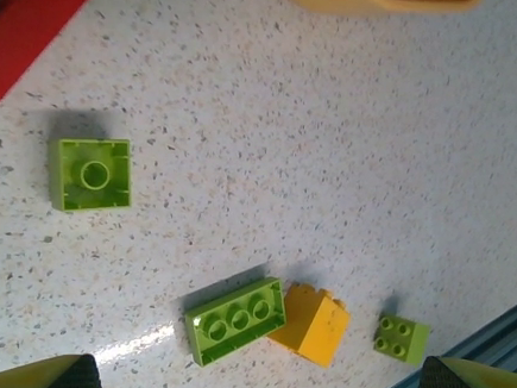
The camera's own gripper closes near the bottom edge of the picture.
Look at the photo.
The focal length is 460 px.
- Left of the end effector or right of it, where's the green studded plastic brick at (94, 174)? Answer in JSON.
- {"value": "left"}
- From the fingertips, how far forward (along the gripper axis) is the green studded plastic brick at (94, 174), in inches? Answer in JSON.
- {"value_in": 4.9}
